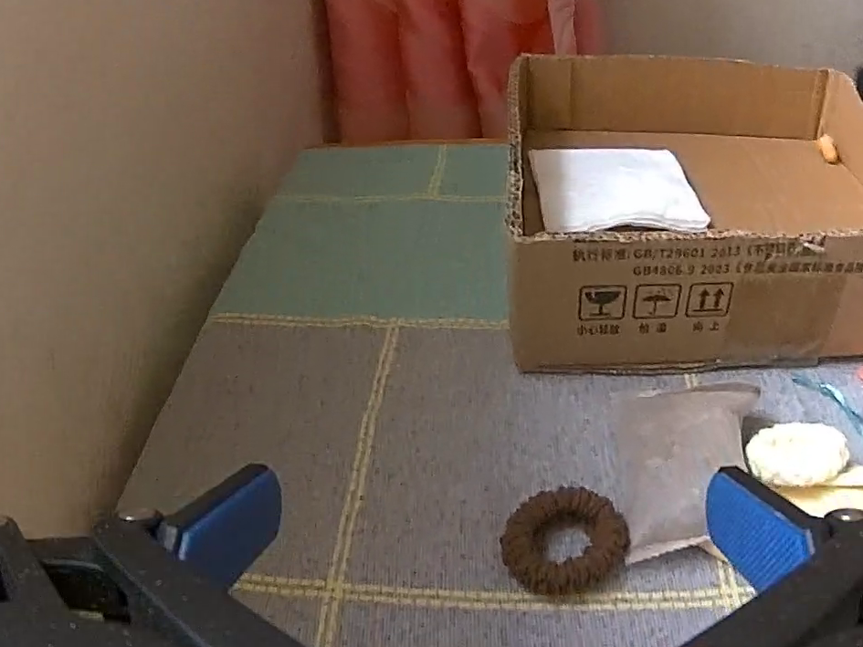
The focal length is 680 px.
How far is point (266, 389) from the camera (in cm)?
31.9
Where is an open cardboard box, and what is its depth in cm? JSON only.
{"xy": [758, 283], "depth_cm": 28.4}
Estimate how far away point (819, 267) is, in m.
0.278
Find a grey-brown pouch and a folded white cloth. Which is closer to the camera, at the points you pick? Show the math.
Grey-brown pouch: at (671, 461), depth ≈ 25.3 cm
Folded white cloth: at (616, 190), depth ≈ 39.6 cm
Depths: 25.3 < 39.6
Closer to the camera: grey-brown pouch
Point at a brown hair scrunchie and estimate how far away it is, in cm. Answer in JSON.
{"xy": [563, 541], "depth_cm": 25.2}
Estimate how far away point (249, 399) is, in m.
0.314
